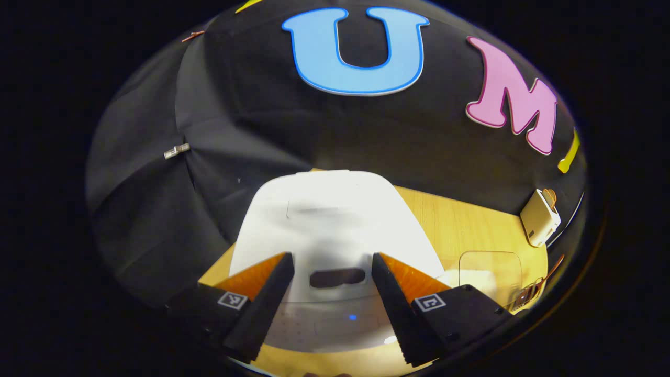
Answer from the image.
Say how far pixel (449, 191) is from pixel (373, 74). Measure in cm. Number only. 47.1
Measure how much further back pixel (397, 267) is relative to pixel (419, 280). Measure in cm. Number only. 2.7
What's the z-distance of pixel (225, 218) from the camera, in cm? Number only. 61.8
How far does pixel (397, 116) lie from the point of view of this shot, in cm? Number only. 34.5
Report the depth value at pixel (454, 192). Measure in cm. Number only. 47.1
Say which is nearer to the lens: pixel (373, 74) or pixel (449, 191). pixel (373, 74)
